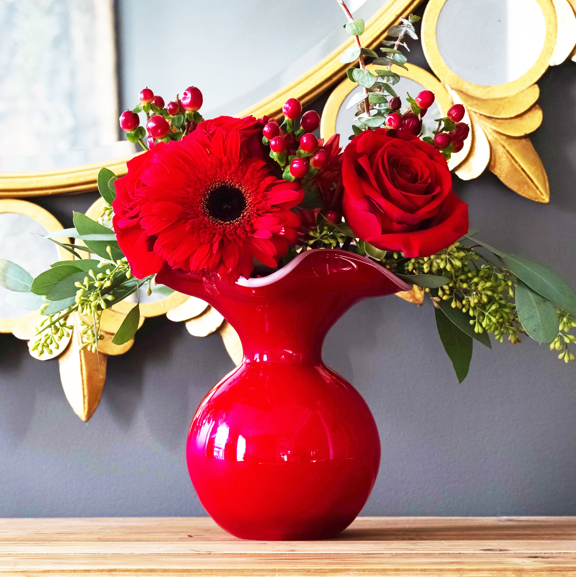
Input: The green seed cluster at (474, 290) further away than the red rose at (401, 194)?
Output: Yes.
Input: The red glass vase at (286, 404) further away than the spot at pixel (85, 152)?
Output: No.
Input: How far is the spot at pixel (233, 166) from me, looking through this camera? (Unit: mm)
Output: Approx. 494 mm.
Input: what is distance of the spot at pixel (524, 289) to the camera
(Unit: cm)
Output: Approx. 56.5 cm.
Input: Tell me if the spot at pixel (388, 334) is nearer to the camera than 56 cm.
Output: No.
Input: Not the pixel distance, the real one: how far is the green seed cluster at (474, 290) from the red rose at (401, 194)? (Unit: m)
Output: Approx. 0.111 m.
